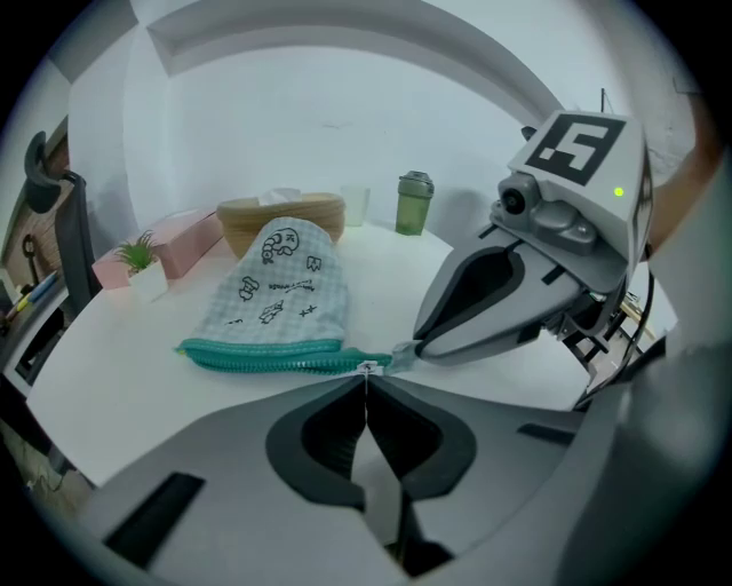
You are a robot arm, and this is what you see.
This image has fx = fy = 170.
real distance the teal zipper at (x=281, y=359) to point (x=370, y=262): 8.2 inches
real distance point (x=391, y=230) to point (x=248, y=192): 19.1 inches
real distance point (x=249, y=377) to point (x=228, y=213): 8.7 inches
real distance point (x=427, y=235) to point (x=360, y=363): 16.8 inches
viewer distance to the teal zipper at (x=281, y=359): 4.2 inches
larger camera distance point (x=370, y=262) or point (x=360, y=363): Point (x=370, y=262)
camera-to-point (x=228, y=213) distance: 7.6 inches
